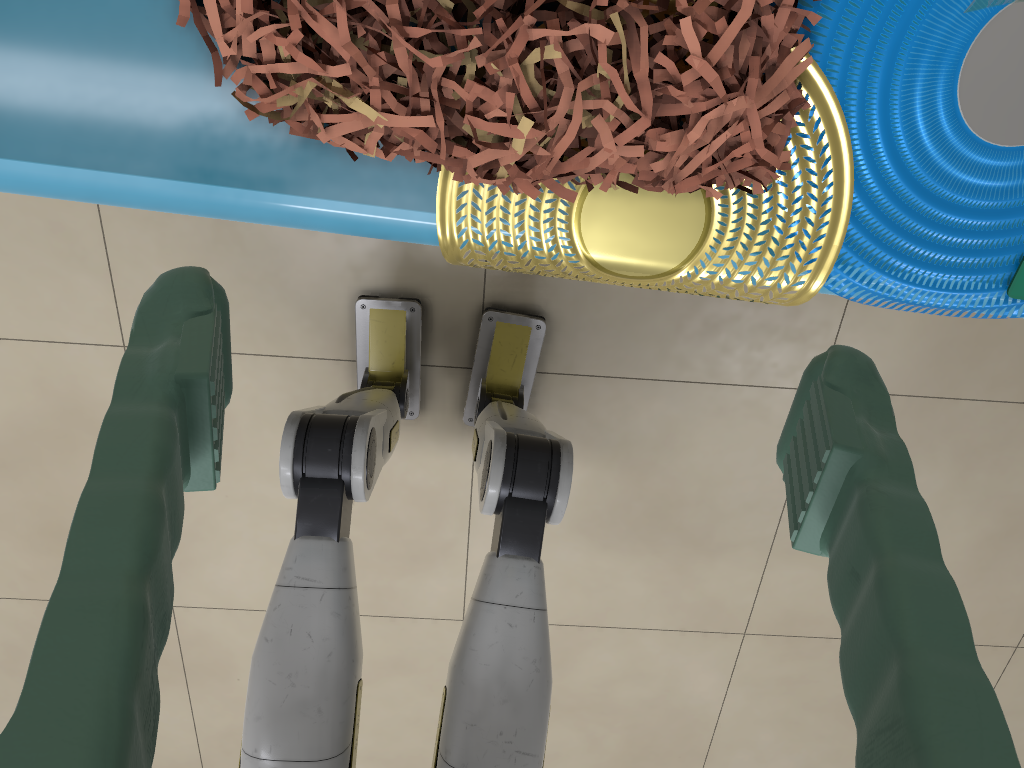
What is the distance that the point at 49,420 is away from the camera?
54.54 inches

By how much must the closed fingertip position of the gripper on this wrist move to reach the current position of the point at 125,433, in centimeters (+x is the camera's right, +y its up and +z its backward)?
(-6.0, -1.1, 5.9)

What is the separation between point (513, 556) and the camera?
79.7 centimetres

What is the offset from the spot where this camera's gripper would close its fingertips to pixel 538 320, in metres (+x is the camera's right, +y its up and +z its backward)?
(0.042, 0.100, -1.096)

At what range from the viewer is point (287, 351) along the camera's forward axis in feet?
4.339

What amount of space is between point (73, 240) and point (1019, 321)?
154.8 cm

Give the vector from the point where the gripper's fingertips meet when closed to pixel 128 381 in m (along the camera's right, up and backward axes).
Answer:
(-0.066, -0.003, 0.046)

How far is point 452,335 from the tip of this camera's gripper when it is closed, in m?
1.141

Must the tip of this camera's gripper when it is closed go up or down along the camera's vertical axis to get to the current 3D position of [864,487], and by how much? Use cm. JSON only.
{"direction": "down", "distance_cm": 2.1}

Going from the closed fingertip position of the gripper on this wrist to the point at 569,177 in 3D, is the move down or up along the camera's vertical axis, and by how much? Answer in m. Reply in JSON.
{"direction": "up", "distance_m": 0.107}

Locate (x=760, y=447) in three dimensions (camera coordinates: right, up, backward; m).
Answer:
(0.455, -0.116, -1.427)

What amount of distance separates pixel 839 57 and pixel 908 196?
0.091 meters

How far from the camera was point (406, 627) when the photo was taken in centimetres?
164.3

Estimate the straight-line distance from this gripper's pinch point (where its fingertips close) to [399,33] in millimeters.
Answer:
246

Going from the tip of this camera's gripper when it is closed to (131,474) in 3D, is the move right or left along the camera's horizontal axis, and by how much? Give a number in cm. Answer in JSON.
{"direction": "left", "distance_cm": 5.5}

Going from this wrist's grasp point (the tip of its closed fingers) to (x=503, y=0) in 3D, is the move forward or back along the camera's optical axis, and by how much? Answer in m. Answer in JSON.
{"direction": "forward", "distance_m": 0.179}

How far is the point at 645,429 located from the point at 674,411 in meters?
0.062

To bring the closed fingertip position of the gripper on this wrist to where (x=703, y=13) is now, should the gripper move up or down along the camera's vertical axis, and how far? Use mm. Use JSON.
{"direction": "up", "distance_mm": 166}

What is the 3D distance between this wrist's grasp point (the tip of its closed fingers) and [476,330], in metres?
1.135

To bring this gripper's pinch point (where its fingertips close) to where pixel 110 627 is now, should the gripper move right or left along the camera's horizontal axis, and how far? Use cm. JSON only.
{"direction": "left", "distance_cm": 4.6}
